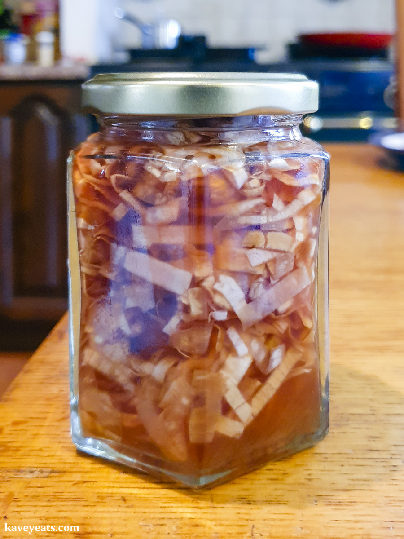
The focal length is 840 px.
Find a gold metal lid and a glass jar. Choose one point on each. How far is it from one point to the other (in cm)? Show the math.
Gold metal lid: at (200, 94), depth ≈ 22.2 cm
Glass jar: at (197, 274), depth ≈ 22.9 cm
Gap across the image ≈ 4.7 cm
Depth gap = 22.9 − 22.2 = 0.7 cm
Total distance = √(gap across the image² + depth gap²) = √(4.7² + 0.7²) = 4.8 cm
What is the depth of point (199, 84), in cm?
22.2
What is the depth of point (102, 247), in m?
0.243
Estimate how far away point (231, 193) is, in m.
0.229
